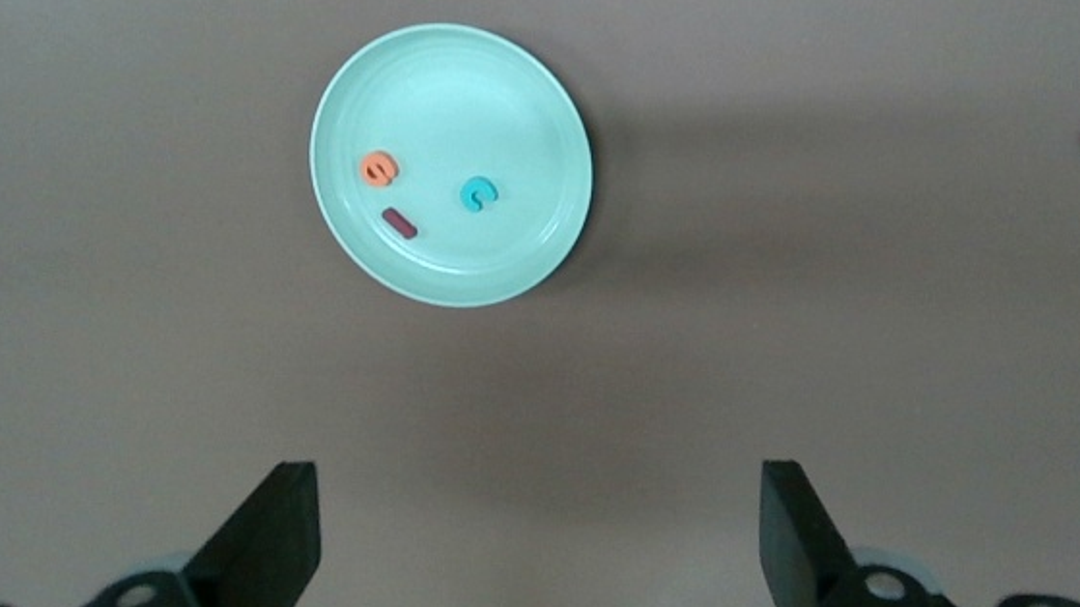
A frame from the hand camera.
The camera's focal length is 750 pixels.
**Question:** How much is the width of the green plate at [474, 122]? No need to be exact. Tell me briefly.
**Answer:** The span of the green plate at [474, 122] from edge to edge is 20 cm.

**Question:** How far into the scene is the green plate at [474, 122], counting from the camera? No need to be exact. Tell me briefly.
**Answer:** Looking through the camera, the green plate at [474, 122] is about 52 cm away.

